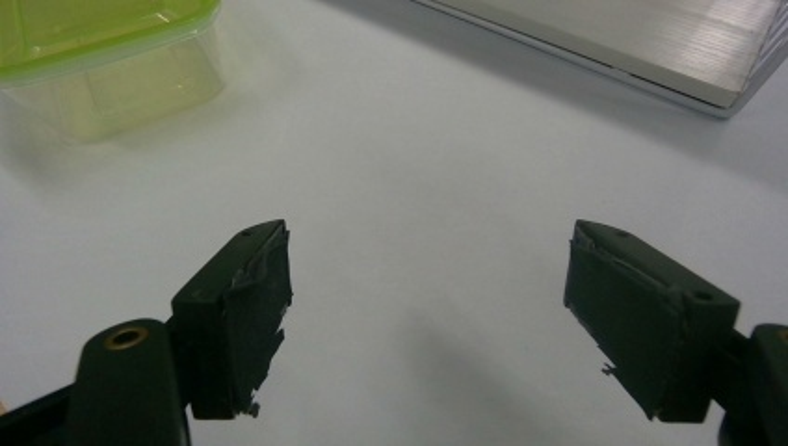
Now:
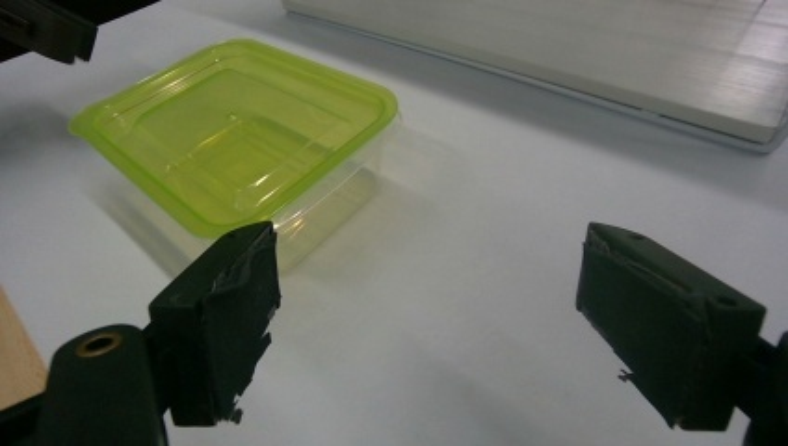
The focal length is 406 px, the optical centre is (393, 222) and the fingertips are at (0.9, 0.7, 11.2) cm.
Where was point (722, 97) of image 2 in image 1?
[691, 59]
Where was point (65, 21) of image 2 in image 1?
out of view
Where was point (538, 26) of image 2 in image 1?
out of view
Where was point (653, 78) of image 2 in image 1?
[626, 36]
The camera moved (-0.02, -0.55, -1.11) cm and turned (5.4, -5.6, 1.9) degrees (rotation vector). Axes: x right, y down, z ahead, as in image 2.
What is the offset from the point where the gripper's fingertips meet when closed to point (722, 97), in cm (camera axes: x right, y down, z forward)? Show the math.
Match in image 1: (691, 59)
Lens distortion: small
Without the rotation = (691, 59) rotated by (-5.4, 5.6, -1.9) degrees = (739, 80)
Disparity in x = 739 - 722 = 17 px
Pixels from centre = 739 - 393 = 346 px
Depth = (focal length * move right - pixels from centre * move ahead) / disparity = (406 * (-0.02) - 346 * (-1.11)) / 17 = (-8.12 - (-384.06)) / 17 = 375.94 / 17 = 22.1 cm
Right of the camera ≈ 18.1 cm
Down from the camera ≈ -6.9 cm
From the fingertips = (right, down, depth) - fingertips = (18.1, -6.9, 22.1) - (0.9, 0.7, 11.2) = (17.2, -7.6, 10.9) cm
Would closing now pinch that exact spot? no
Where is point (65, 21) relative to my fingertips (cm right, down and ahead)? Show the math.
Match in image 1: out of view, so can't triangulate
Depth ≈ 23.2 cm
Right of the camera ≈ -18.9 cm
Down from the camera ≈ -11.6 cm
From the fingertips = (right, down, depth) - fingertips = (-18.9, -11.6, 23.2) - (0.9, 0.7, 11.2) = (-19.8, -12.3, 12.0) cm
Would closing now pinch that exact spot? no
